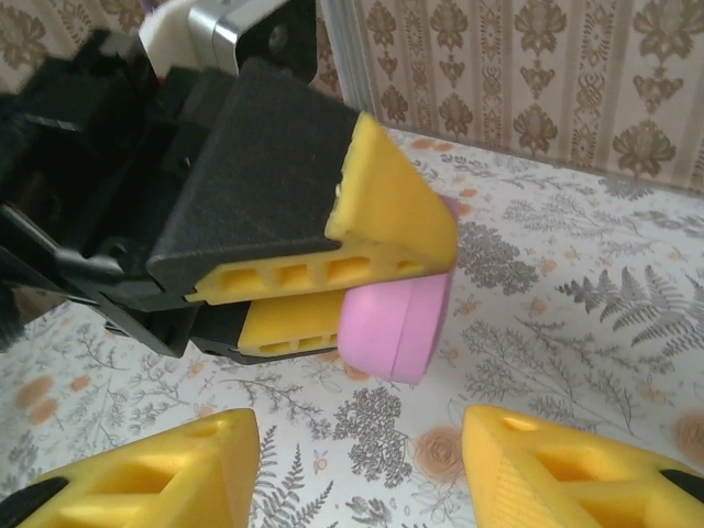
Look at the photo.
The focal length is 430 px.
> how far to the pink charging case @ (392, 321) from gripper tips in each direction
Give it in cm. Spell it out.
right by one centimetre; up by two centimetres; forward by two centimetres
